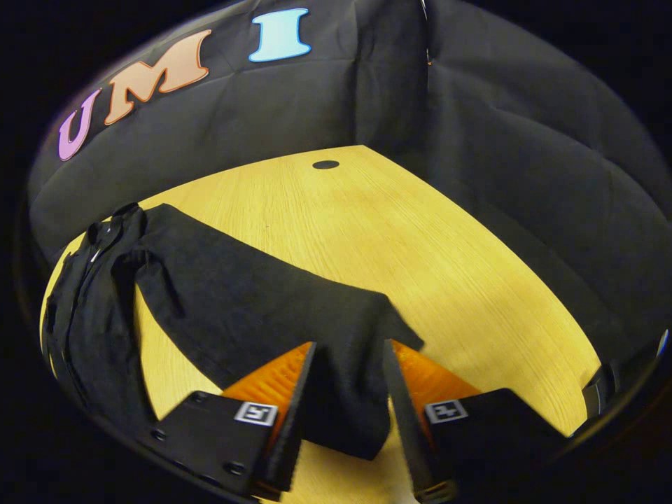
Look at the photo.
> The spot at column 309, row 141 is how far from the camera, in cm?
65.3 cm
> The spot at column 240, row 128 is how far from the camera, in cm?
54.4 cm
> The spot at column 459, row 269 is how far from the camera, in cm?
23.6 cm
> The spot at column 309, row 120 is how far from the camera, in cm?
60.3 cm
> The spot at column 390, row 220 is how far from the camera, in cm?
31.6 cm
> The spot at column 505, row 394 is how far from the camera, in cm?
5.7 cm
